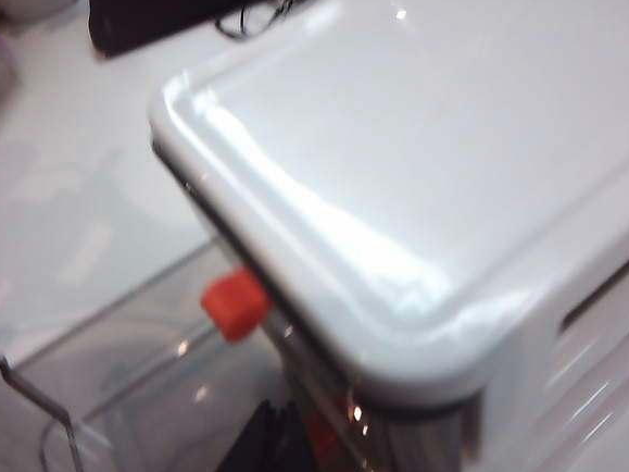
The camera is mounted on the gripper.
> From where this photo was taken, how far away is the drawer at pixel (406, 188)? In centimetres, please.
10.7 centimetres.
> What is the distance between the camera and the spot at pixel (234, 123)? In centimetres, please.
13.9 centimetres.
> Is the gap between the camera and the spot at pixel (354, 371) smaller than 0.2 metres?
Yes.
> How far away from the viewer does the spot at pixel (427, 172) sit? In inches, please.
4.3 inches.
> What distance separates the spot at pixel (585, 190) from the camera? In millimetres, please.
95 millimetres.
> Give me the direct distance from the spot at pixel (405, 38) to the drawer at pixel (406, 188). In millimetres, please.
64 millimetres.
